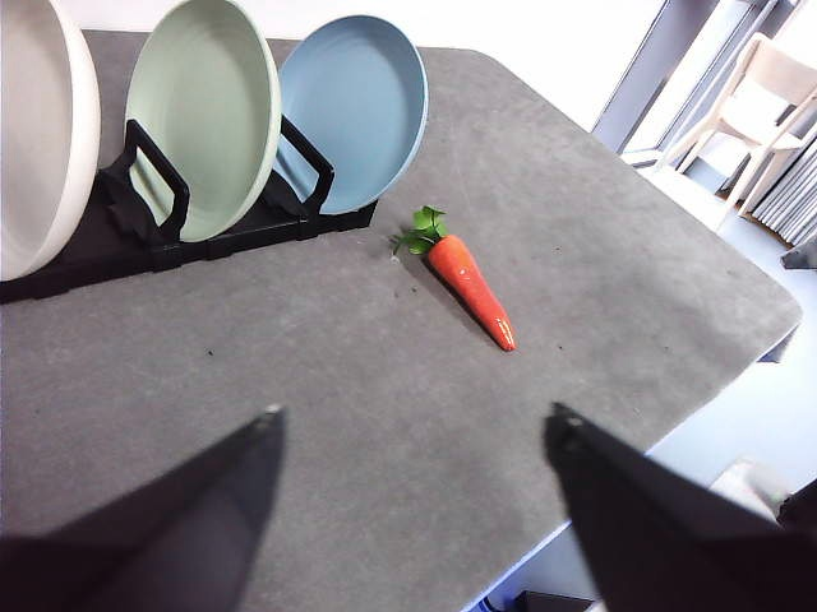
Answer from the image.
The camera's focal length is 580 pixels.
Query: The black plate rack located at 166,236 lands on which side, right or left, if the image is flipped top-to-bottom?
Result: left
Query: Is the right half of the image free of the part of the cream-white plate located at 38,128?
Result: yes
